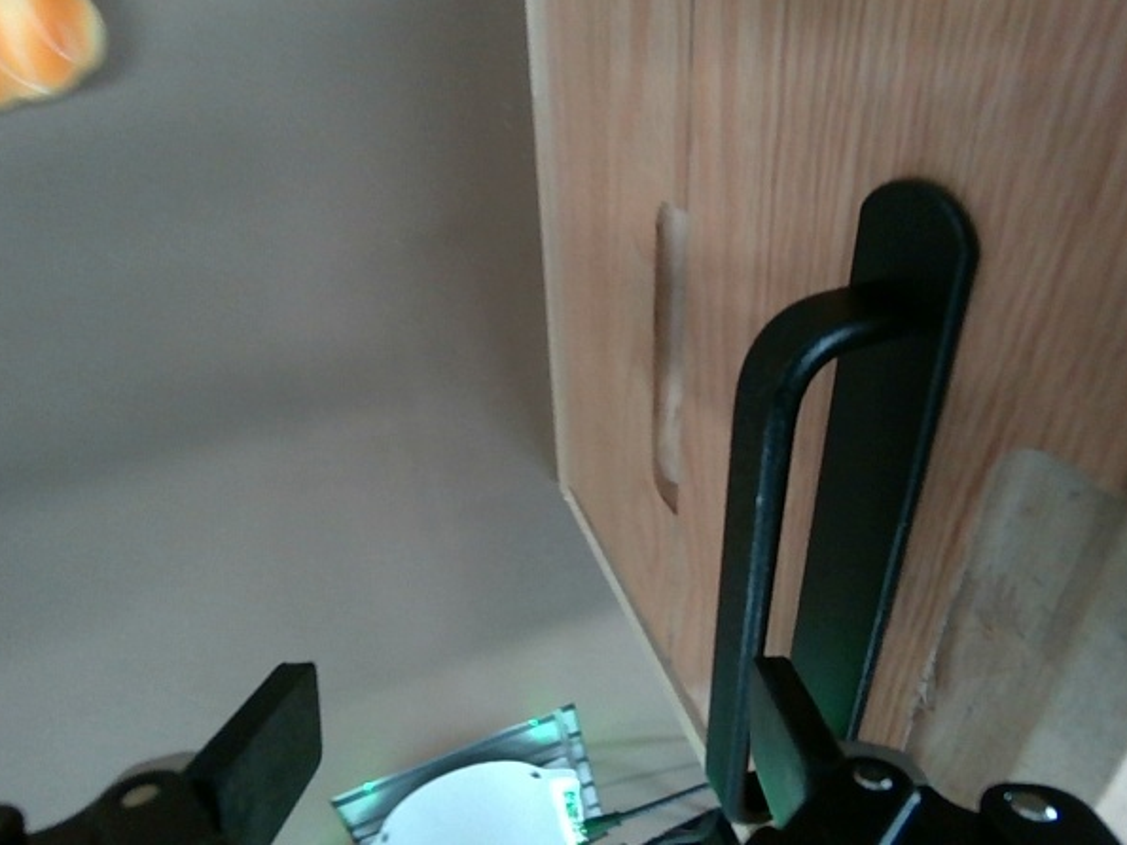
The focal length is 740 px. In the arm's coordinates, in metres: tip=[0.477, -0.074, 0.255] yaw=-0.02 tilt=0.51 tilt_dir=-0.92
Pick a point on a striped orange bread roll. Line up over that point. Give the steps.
Striped orange bread roll: pixel (38, 31)
Going straight down, the gripper lands at: (389, 254)
Offset right in the picture ≈ -0.110 m
Offset up in the picture ≈ 0.106 m
Picture right, in the arm's axes = (cos(yaw), sin(yaw)) = (cos(-0.02), sin(-0.02)) = (1.000, -0.020)
Picture up, in the arm's axes = (-sin(yaw), cos(yaw)) = (0.020, 1.000)
Move = offset right × picture right + offset up × picture up = -0.110 × (1.000, -0.020) + 0.106 × (0.020, 1.000) = (-0.108, 0.108) m
Goal = tip + move = (0.477, -0.074) + (-0.108, 0.108) = (0.369, 0.034) m
Length of the move = √((-0.108)² + 0.108²) = 0.153 m
Lined up to begin with (within 0.02 m)? 0.153 ≥ 0.02, so no
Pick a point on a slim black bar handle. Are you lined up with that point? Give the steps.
Slim black bar handle: pixel (893, 323)
Going straight down, the gripper lands at: (389, 254)
Offset right in the picture ≈ 0.071 m
Offset up in the picture ≈ 0.069 m (as if seen from straight overhead; perspective puts the point's pixel below the landing spot)
Picture right, in the arm's axes = (cos(yaw), sin(yaw)) = (cos(-0.02), sin(-0.02)) = (1.000, -0.020)
Picture up, in the arm's axes = (-sin(yaw), cos(yaw)) = (0.020, 1.000)
Move = offset right × picture right + offset up × picture up = 0.071 × (1.000, -0.020) + 0.069 × (0.020, 1.000) = (0.072, 0.068) m
Goal = tip + move = (0.477, -0.074) + (0.072, 0.068) = (0.549, -0.006) m
Length of the move = √(0.072² + 0.068²) = 0.099 m
Lined up (within 0.02 m)? 0.099 ≥ 0.02, so no
